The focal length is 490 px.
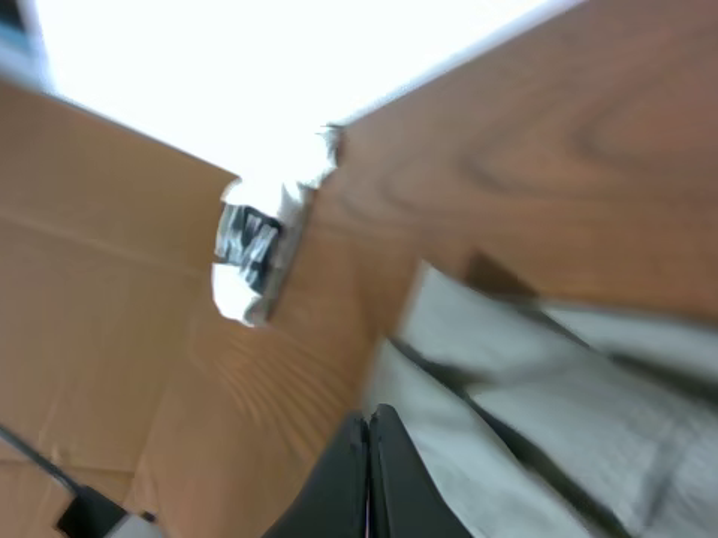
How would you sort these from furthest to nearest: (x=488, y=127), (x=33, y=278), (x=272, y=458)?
1. (x=33, y=278)
2. (x=272, y=458)
3. (x=488, y=127)

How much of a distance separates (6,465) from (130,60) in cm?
69.4

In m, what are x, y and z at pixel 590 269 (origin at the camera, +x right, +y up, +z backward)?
(0.106, 0.000, -0.220)

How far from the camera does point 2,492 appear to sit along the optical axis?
81.9 cm

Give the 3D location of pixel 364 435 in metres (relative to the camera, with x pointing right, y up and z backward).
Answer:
(0.001, -0.027, -0.080)

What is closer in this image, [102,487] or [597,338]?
[597,338]

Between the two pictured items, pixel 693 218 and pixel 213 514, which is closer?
pixel 693 218

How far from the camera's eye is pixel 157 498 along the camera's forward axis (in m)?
0.717

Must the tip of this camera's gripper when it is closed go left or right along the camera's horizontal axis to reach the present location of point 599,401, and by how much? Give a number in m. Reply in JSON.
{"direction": "right", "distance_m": 0.091}

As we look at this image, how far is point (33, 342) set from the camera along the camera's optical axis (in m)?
0.832

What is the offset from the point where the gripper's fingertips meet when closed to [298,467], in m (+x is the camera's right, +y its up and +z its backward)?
(-0.051, -0.126, -0.298)

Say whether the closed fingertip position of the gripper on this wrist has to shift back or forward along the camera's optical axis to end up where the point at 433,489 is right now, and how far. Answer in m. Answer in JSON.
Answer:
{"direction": "back", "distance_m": 0.031}

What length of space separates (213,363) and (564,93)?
23.26 inches

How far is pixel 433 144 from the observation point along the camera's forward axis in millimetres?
378

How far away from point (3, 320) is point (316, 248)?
0.633 metres

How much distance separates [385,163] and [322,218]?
4.57 inches

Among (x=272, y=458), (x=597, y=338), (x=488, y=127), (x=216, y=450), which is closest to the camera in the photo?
(x=597, y=338)

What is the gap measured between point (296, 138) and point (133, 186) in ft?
1.450

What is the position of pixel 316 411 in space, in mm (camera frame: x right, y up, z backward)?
(-34, -116, -397)

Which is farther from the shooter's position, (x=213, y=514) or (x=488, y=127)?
(x=213, y=514)

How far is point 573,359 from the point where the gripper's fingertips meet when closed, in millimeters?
141

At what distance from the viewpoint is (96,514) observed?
0.792 ft

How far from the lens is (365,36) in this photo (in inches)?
15.79

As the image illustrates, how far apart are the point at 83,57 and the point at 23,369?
52.1 centimetres

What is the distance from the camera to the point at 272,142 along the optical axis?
735 millimetres

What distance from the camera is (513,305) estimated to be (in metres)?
0.245

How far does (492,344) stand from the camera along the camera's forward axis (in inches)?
9.22
